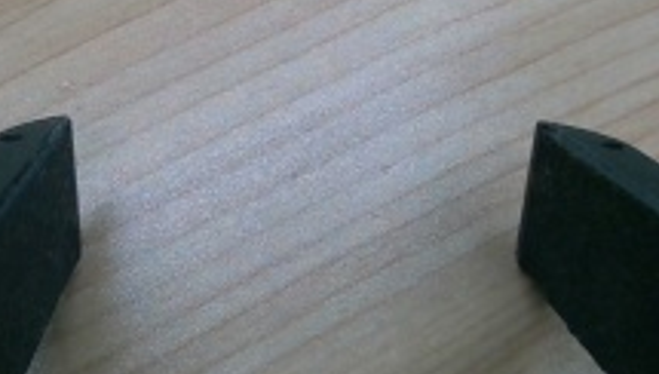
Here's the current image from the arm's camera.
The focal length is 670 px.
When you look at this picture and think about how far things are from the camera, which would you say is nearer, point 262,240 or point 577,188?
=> point 577,188
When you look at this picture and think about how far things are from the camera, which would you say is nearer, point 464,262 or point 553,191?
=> point 553,191
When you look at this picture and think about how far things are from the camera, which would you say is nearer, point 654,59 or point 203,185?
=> point 203,185
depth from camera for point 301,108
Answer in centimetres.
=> approx. 11.9 cm
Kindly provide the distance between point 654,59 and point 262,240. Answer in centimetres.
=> approx. 8.2 cm
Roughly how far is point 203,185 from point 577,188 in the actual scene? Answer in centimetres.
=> approx. 5.7 cm
